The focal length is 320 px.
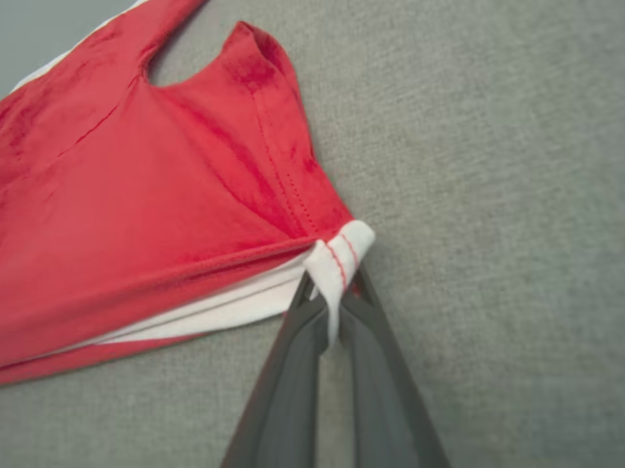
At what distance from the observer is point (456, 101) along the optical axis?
0.11 meters

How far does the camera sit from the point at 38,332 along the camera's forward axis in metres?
0.15

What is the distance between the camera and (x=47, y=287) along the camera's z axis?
15.3 cm

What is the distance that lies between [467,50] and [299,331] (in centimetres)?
11.4

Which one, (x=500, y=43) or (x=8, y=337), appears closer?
(x=500, y=43)

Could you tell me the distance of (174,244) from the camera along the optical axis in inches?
5.23

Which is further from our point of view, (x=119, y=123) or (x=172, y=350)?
(x=119, y=123)

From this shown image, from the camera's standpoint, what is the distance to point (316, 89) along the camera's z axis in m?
0.14

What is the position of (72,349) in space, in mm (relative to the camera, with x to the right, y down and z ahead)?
(-106, 51, 142)

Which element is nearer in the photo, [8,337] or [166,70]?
[8,337]

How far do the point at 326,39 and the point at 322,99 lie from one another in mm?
37

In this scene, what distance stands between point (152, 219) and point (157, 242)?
13mm

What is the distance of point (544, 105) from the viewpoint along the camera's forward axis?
3.70 inches

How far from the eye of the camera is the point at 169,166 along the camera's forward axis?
0.488 feet

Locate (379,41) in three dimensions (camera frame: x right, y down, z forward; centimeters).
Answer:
(2.8, -8.1, 13.2)

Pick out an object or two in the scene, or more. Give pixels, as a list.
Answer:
- leg hem (336,257)

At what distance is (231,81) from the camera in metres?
0.15

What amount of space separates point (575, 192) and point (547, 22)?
0.07 m
